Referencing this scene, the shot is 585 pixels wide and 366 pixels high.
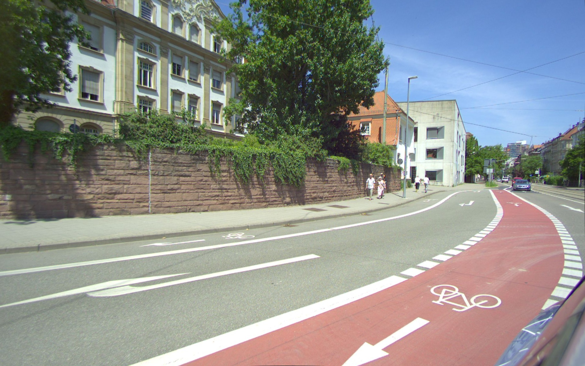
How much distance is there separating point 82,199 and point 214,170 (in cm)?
435

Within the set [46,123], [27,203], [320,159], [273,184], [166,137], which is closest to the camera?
[27,203]

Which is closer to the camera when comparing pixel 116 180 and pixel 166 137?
pixel 116 180

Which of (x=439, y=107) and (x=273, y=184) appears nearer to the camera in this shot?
(x=273, y=184)

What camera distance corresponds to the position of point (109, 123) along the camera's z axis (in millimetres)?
28108

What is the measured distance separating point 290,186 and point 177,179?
540cm

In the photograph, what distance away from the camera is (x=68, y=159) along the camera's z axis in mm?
9350

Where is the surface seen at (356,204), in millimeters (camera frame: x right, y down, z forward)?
(3596, 1278, 16088)

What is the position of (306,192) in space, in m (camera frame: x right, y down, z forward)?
(0.88, 0.64, 15.32)

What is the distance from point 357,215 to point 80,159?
10320mm

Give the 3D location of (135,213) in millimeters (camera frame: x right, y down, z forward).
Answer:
(-5216, 1103, 10311)

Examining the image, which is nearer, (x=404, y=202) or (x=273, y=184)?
(x=273, y=184)

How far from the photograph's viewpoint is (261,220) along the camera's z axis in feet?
33.1

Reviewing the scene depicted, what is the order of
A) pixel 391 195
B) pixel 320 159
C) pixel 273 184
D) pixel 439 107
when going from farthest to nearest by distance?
pixel 439 107 → pixel 391 195 → pixel 320 159 → pixel 273 184

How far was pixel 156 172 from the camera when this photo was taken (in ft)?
34.9

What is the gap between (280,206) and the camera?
13.8m

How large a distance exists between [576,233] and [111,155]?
14218mm

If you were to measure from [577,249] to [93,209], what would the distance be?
13.0 metres

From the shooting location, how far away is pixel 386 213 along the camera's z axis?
13777 mm

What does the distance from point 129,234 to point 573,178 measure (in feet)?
315

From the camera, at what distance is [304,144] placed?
15425mm

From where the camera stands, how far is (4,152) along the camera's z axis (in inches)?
335

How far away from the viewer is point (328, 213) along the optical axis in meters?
12.5
